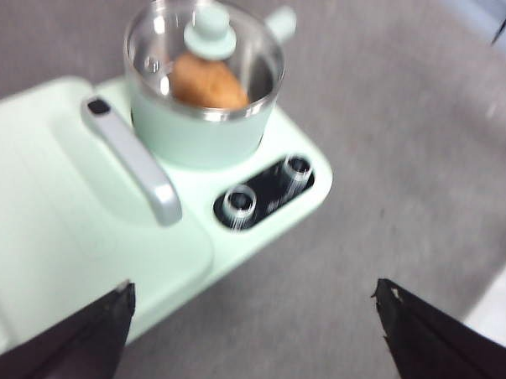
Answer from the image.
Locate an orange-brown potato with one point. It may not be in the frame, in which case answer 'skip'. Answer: (206, 81)
